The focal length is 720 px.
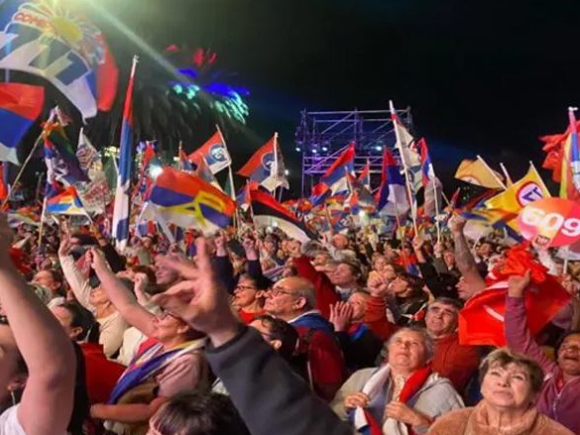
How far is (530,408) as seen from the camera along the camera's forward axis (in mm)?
3155

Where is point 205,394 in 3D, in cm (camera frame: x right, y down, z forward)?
(-25, 53, 214)

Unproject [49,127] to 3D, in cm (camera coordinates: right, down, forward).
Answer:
(-349, -131, 1037)

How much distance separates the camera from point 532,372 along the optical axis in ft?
10.6

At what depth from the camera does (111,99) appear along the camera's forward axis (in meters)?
6.06

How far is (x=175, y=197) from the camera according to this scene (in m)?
9.18

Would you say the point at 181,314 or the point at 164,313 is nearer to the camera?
the point at 181,314

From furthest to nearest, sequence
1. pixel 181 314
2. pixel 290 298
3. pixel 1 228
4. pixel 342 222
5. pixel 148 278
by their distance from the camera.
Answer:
pixel 342 222 → pixel 148 278 → pixel 290 298 → pixel 1 228 → pixel 181 314

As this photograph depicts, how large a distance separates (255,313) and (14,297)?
385 centimetres

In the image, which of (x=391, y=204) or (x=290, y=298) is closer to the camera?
(x=290, y=298)

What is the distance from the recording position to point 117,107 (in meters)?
30.8

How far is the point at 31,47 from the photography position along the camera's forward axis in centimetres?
553

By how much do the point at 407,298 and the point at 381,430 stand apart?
351 cm

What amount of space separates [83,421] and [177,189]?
671 cm

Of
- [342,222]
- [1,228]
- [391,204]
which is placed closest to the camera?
[1,228]

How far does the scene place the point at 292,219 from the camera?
9.86m

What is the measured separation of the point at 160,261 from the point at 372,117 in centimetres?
6014

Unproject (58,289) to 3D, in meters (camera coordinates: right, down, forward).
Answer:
(-2.23, 0.70, 6.89)

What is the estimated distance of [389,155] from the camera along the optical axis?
43.9 ft

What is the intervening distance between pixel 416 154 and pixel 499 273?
350 inches

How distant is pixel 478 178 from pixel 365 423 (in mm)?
11791

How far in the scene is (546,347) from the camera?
4.86 m

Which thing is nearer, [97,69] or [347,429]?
[347,429]
